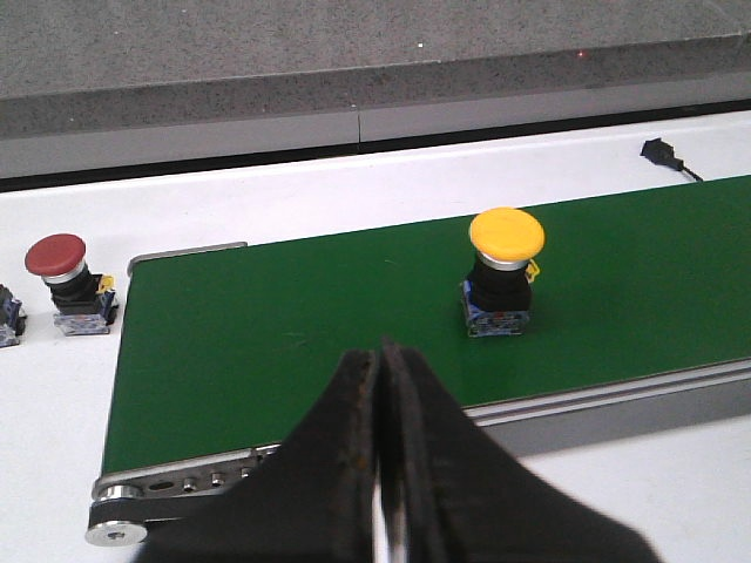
Operator: To tow the green conveyor belt near (236,334) over to the red-capped button near (55,255), which way should the robot drag it, left or right?
Robot: left
Operator: Which direction should the green conveyor belt near (236,334) be nudged, left or right, to bring it sideways toward the yellow button near (505,233) in the picture?
Robot: right
Operator: Gust hitting the yellow button near (505,233) on its outward-facing side: would it move left or right in the photo?
Robot: left
